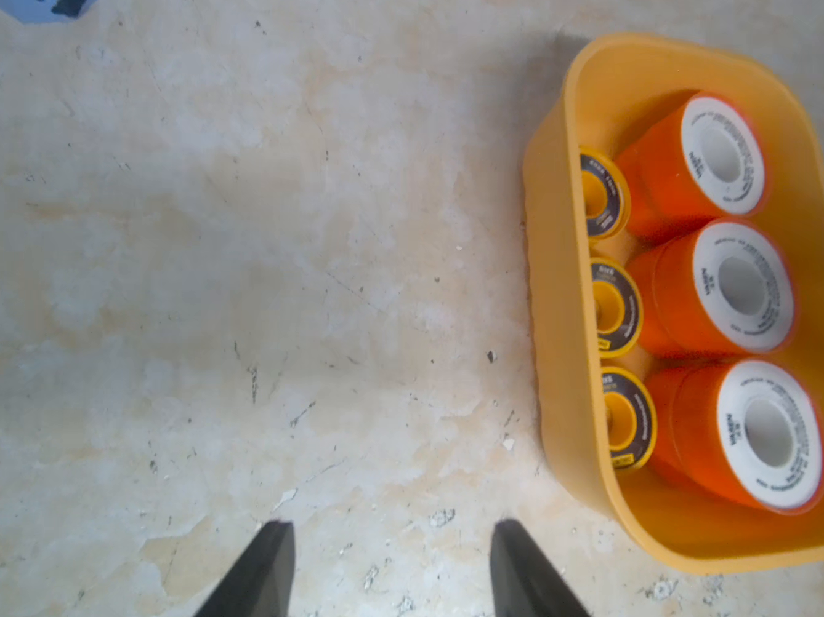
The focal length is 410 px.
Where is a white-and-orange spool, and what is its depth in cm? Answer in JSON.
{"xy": [691, 168], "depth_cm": 22.8}
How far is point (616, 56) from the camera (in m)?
0.229
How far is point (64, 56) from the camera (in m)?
0.217
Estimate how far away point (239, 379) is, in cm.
20.6
